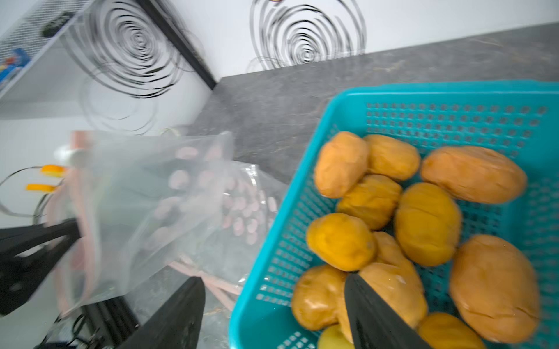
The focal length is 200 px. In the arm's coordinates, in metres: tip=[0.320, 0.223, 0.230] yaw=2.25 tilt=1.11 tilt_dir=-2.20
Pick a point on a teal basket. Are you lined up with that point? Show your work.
Teal basket: at (499, 115)
Where the gripper would land, going straight down: (343, 300)
Error right in the picture ≈ 0.195 m
Error up in the picture ≈ 0.152 m
Picture right, in the arm's axes = (cos(yaw), sin(yaw)) = (cos(2.25), sin(2.25)) = (-0.628, 0.778)
Picture up, in the arm's axes = (-sin(yaw), cos(yaw)) = (-0.778, -0.628)
Move = error right × picture right + error up × picture up = 0.195 × (-0.628, 0.778) + 0.152 × (-0.778, -0.628) = (-0.241, 0.056) m
New position = tip + move = (0.320, 0.223) + (-0.241, 0.056) = (0.079, 0.279) m
Length of the move = √((-0.241)² + 0.056²) = 0.247 m
Lined up (within 0.02 m)? 0.247 ≥ 0.02, so no
